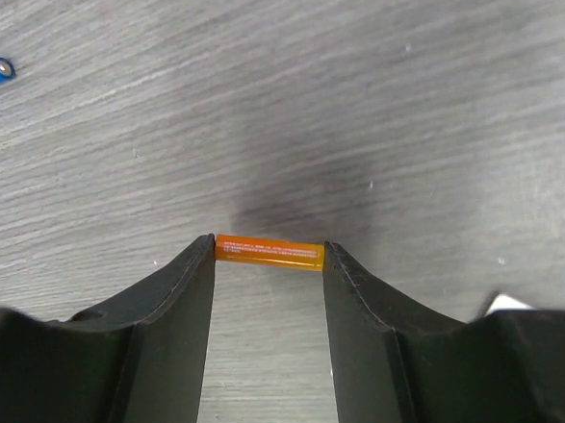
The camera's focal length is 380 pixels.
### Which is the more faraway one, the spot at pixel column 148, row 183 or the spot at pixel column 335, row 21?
the spot at pixel column 148, row 183

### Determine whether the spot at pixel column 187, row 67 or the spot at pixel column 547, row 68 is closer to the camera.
the spot at pixel column 547, row 68

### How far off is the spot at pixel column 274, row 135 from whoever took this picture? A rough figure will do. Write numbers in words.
fifteen centimetres

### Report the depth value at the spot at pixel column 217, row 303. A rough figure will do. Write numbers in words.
seventeen centimetres

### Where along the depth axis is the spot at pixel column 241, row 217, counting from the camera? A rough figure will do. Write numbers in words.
sixteen centimetres

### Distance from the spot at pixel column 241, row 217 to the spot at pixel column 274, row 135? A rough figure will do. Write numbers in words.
four centimetres

